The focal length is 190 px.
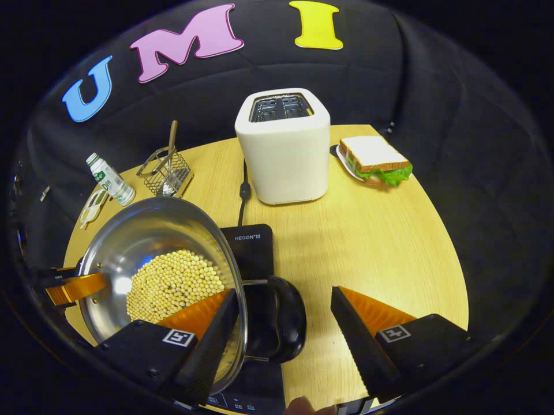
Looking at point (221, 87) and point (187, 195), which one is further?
point (221, 87)

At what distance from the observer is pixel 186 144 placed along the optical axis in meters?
0.622

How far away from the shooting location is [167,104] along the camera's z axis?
17.96 inches

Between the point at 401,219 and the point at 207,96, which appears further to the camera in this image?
the point at 207,96

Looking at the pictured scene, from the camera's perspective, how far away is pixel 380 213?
27.1cm

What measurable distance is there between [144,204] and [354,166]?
342 millimetres

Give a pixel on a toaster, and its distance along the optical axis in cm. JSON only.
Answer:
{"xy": [284, 149], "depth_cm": 21.6}

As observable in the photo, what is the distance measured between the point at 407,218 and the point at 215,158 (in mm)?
458

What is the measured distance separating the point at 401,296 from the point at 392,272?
1.72 inches

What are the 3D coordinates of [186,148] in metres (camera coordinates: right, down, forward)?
(-0.359, -0.266, 0.634)

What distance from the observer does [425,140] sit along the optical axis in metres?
0.528

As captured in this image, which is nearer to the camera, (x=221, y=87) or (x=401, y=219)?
(x=401, y=219)

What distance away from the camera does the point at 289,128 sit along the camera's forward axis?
0.192 meters

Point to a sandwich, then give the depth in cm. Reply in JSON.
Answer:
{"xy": [377, 161], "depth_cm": 27.4}

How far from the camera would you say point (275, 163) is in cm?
23.4

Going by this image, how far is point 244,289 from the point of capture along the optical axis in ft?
0.637

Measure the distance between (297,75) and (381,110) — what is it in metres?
0.375

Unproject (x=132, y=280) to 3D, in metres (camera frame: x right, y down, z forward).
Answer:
(-0.217, 0.121, 0.191)

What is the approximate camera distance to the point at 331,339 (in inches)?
6.58
